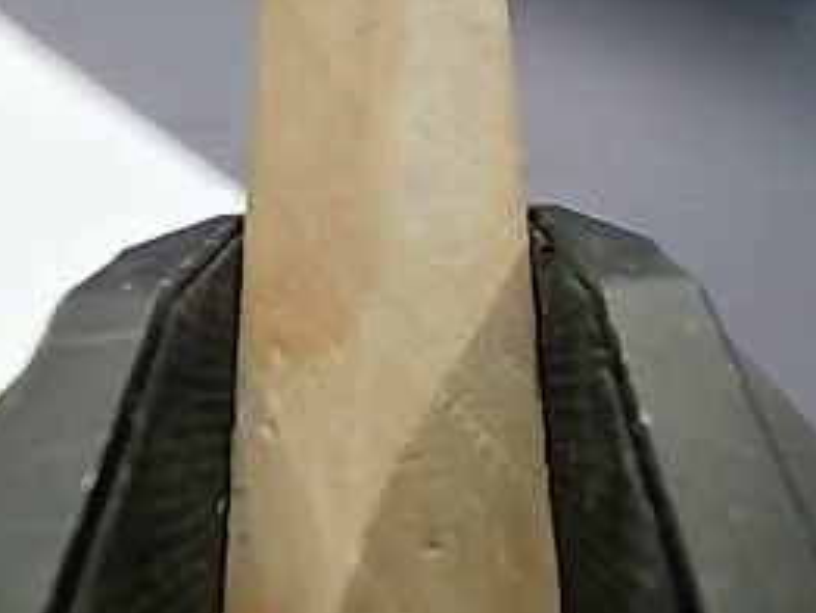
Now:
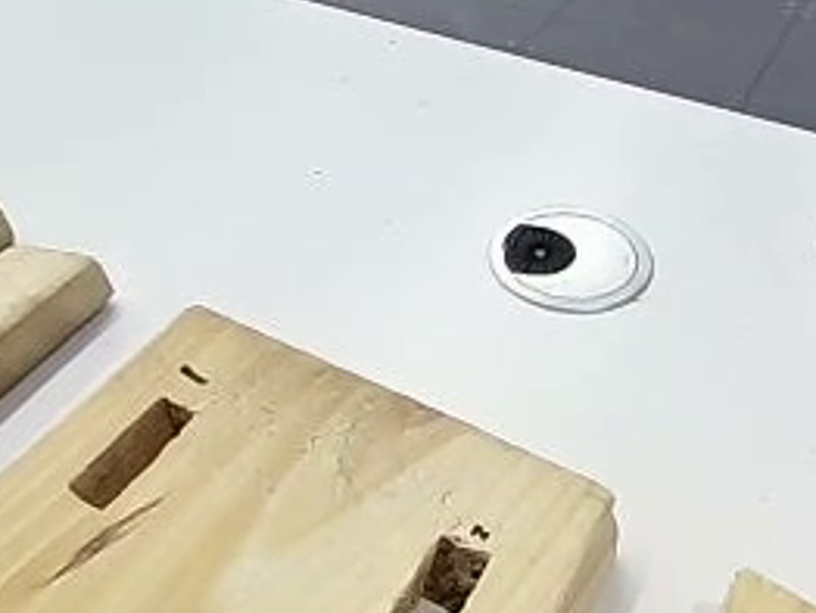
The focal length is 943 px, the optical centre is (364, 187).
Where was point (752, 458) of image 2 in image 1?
out of view
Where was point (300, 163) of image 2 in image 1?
hidden
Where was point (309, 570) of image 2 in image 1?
out of view
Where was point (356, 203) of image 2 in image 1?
hidden
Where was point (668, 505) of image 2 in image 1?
out of view
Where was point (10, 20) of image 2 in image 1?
[64, 203]
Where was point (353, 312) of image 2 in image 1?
out of view
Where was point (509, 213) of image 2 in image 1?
hidden
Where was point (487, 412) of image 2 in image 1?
out of view
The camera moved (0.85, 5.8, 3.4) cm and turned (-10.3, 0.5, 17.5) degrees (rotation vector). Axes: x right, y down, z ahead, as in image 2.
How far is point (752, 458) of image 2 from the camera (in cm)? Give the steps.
Same point in image 1: out of view, so can't triangulate
Estimated depth: about 26.8 cm
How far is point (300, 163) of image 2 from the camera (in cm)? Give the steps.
Same point in image 1: hidden, so can't triangulate
Estimated depth: about 40.0 cm
